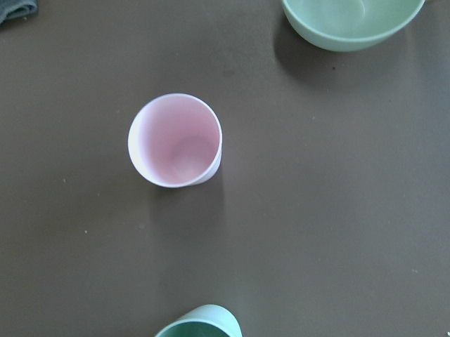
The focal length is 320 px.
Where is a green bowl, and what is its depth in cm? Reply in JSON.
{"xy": [335, 24], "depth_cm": 33.8}
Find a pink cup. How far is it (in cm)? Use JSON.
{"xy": [176, 131], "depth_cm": 32.3}
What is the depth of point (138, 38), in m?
0.366
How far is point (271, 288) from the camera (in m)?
0.311
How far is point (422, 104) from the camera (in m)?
0.324
